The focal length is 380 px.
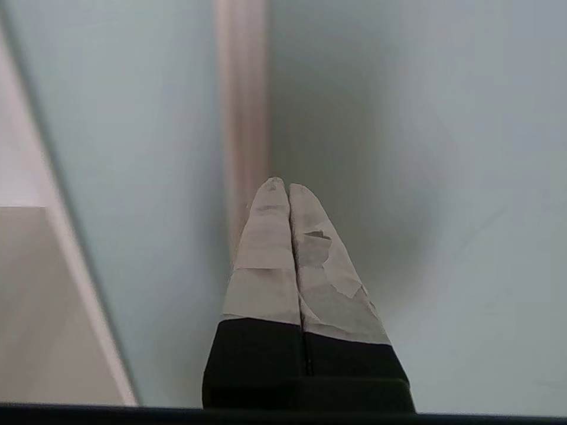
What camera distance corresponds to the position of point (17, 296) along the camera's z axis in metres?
0.60

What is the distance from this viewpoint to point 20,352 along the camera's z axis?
51.2cm

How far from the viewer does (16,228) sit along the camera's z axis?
750mm

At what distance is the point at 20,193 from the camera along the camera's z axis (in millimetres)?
772

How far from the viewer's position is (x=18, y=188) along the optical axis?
2.508 ft

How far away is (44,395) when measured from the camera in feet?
1.52

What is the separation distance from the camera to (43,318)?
1.852ft

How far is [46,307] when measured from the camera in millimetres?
583

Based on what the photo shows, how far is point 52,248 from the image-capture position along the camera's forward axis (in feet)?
2.32
